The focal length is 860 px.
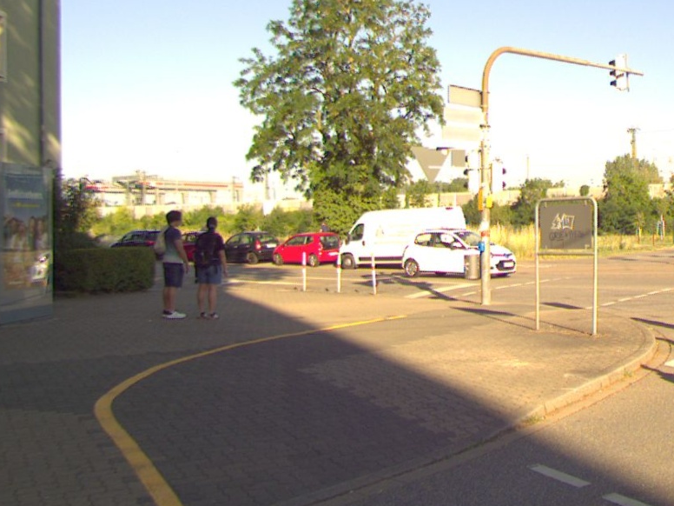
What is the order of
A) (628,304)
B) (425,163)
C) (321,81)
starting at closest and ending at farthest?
(628,304) < (425,163) < (321,81)

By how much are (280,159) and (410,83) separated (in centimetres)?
1038

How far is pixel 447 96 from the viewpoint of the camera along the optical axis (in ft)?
56.0

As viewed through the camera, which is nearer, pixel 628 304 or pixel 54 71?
pixel 628 304

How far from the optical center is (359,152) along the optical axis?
46535 mm

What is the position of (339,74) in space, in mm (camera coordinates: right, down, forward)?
(236, -8703, 44290)

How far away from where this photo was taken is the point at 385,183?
4925cm

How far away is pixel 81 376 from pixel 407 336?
390cm

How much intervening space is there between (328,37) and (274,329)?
1282 inches

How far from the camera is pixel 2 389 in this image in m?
8.71

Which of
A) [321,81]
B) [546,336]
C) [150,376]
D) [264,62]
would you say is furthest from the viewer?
[264,62]

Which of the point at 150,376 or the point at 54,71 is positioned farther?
the point at 54,71

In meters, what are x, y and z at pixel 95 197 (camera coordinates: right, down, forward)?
(-5.56, -1.29, 22.25)

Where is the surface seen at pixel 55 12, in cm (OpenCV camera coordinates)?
(-784, -667, 2677)

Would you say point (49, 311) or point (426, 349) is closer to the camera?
point (426, 349)

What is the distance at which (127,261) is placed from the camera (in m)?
22.7

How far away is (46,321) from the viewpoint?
564 inches

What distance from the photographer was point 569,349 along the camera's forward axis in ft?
31.7

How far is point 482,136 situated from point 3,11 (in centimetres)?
1368

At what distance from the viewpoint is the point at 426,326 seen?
12.5m

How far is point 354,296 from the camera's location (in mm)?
19667

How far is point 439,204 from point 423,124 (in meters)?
16.7

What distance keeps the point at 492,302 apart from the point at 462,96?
13.4 ft
